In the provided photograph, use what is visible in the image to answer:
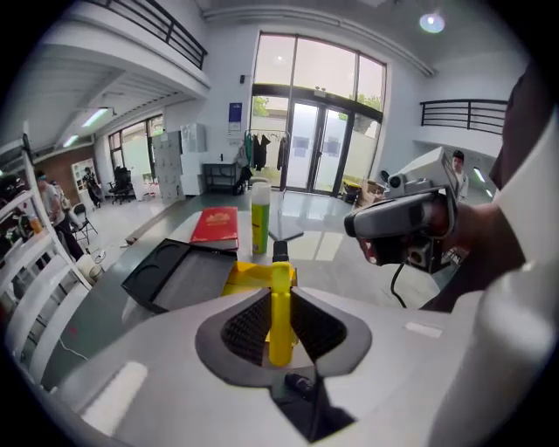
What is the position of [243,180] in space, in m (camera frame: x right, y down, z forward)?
(-0.863, -1.019, 3.065)

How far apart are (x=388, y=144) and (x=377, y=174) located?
861mm

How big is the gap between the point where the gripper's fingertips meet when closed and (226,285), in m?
0.296

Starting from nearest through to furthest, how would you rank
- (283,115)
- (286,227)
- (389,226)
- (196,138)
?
(389,226), (286,227), (196,138), (283,115)

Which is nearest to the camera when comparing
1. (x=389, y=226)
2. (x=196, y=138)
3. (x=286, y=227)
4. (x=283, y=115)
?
(x=389, y=226)

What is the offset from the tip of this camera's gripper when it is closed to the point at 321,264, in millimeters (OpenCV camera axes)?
(145, 100, 330)

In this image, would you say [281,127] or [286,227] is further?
[281,127]

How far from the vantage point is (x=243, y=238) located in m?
0.522

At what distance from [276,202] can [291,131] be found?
1914 millimetres

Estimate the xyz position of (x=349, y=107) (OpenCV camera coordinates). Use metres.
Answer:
(1.820, -2.925, 2.471)

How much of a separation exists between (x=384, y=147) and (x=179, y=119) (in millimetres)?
5369

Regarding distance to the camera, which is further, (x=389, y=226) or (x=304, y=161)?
(x=304, y=161)

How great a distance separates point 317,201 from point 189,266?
320.4cm

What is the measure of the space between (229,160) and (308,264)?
3328 mm

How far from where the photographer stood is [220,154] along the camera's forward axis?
289.1cm

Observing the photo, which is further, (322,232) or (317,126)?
(317,126)

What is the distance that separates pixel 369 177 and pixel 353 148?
0.959 meters

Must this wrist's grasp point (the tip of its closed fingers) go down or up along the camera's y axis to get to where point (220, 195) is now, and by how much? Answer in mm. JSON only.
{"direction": "up", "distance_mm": 682}

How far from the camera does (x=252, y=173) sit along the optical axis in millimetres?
3232

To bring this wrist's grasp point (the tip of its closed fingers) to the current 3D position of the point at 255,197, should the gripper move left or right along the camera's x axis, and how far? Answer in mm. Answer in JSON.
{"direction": "left", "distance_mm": 72}

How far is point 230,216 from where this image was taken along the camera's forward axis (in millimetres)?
569

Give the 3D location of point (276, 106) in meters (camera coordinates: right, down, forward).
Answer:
(-0.053, -2.826, 2.608)

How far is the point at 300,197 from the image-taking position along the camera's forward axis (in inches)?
129.96

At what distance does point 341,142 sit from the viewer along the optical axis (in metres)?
2.994

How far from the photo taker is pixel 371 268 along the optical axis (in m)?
0.433

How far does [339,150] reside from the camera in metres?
3.092

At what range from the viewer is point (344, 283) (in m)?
0.375
